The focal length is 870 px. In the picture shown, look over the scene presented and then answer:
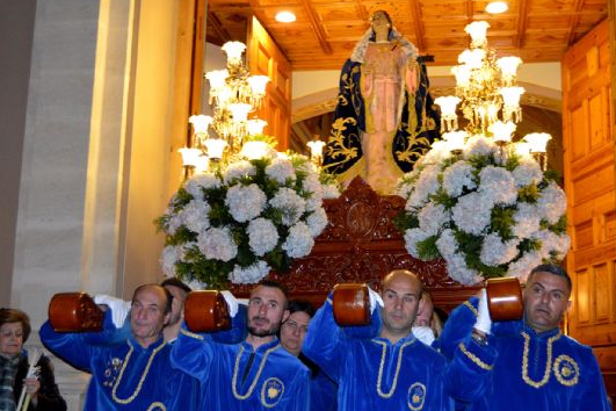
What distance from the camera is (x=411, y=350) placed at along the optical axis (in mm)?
3633

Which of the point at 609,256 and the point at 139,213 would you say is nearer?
the point at 139,213

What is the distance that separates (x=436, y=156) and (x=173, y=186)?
2309 millimetres

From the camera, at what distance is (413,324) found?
3.94m

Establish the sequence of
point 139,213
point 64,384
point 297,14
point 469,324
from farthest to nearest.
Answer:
point 297,14
point 139,213
point 64,384
point 469,324

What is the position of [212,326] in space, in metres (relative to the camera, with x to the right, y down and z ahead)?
(-0.37, 0.47, 3.36)

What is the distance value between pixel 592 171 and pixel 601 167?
0.20 meters

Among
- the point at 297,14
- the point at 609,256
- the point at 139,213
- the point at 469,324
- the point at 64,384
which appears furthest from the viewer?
the point at 297,14

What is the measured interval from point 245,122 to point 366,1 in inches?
196

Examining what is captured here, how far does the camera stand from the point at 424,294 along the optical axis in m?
4.18

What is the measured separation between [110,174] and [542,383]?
11.1 ft

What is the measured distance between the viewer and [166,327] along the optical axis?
13.9 ft

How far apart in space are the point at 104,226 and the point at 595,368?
341cm

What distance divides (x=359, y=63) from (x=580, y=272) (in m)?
4.46

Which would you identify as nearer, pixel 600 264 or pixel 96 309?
pixel 96 309

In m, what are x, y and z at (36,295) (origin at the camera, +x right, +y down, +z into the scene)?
(-1.72, 0.57, 5.50)

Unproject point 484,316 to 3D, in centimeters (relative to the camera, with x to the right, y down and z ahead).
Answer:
(68, 43, 339)

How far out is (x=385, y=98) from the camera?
6.86 metres

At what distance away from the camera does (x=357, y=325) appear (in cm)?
327

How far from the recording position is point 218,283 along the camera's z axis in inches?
207

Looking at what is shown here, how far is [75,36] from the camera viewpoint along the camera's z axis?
5.89 m

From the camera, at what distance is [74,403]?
17.4ft

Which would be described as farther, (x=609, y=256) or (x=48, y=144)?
(x=609, y=256)
